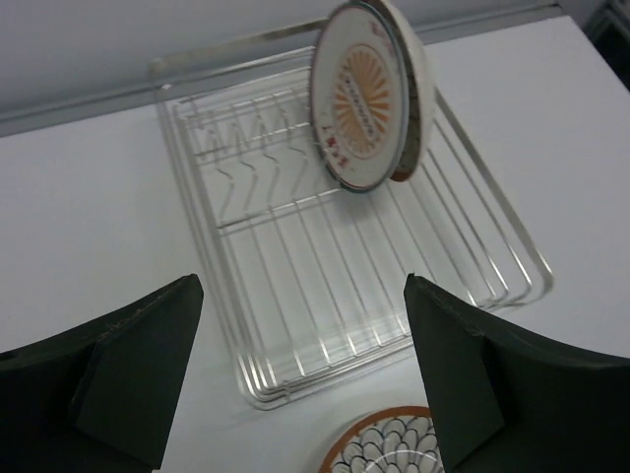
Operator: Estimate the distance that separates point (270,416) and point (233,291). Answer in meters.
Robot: About 0.142 meters.
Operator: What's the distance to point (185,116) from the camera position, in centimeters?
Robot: 54.3 centimeters.
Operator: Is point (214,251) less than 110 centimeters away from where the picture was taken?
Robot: yes
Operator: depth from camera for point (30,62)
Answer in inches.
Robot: Maybe 20.1 inches.
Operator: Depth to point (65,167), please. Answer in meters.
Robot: Around 0.506 meters.
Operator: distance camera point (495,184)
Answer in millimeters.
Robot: 522 millimeters, roughly.
